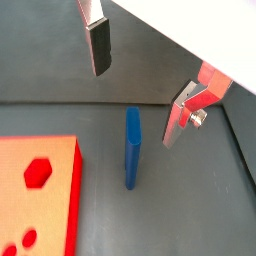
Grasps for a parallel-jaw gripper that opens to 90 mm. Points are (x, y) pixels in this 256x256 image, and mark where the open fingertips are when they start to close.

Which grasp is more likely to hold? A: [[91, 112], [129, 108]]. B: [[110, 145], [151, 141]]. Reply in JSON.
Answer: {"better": "B", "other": "misses"}

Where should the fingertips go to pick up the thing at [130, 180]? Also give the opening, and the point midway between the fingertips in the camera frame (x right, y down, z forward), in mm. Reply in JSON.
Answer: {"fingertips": [[117, 144], [146, 144]], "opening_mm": 37, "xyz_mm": [9, 16, 196]}

